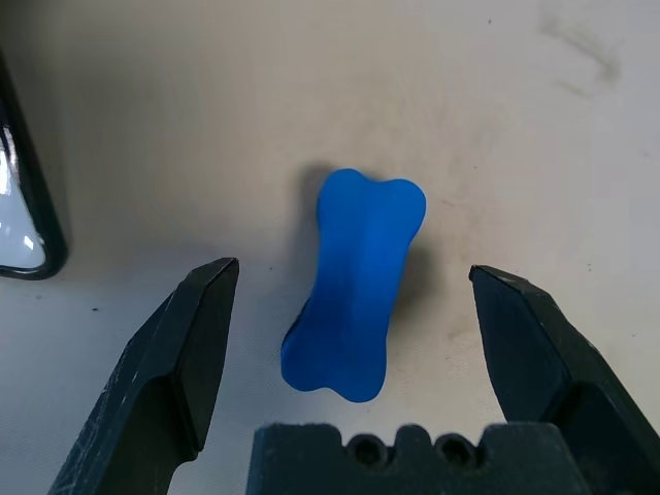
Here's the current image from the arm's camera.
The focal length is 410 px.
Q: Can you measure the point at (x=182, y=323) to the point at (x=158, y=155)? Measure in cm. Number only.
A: 7.6
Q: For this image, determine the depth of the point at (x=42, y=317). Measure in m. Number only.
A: 0.137
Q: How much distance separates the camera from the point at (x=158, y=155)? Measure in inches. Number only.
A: 5.4
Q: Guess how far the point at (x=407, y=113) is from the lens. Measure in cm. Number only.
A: 13.8
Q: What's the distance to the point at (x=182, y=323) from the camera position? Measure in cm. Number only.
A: 8.3
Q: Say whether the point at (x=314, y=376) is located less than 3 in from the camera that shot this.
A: No
